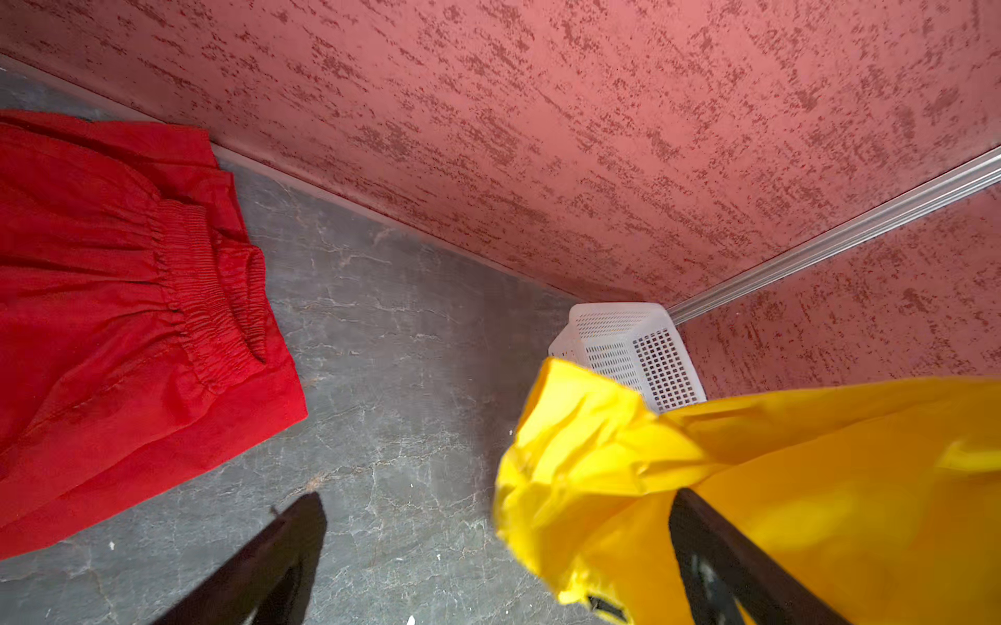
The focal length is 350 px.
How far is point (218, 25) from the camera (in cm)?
35.5
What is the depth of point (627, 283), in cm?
78.3
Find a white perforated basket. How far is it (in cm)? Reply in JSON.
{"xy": [620, 339], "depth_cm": 82.5}
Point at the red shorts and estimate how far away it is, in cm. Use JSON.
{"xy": [147, 370], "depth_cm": 28.3}
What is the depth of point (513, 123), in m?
0.451
